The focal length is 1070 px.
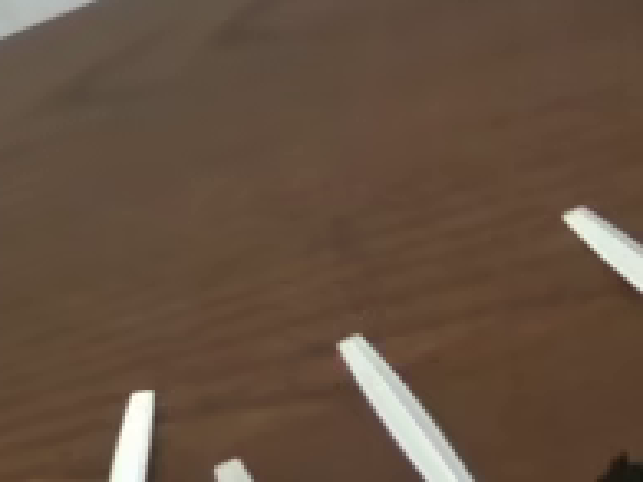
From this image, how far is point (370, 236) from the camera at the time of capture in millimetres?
381

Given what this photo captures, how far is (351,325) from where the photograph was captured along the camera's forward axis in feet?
1.147

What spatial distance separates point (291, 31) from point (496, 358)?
0.229 meters

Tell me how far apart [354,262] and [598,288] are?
3.01 inches

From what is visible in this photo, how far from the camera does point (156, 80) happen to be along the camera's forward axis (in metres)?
0.504

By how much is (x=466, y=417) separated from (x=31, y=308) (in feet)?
0.554

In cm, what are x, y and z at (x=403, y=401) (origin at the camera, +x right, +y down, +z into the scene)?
(2.1, 4.5, 32.1)

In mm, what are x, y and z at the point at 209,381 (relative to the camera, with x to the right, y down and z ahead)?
(-37, 44, 346)

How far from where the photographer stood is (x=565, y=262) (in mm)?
350

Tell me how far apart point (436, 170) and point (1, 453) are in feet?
0.593

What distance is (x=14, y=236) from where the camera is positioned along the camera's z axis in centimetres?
43.6

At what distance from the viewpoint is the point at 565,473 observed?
11.52 inches

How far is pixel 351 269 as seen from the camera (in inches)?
14.57

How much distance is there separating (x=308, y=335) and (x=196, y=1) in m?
0.265

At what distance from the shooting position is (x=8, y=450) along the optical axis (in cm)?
34.2

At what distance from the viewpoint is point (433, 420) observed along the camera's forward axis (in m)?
0.314

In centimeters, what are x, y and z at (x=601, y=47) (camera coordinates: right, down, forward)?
(10.2, -7.4, 43.2)
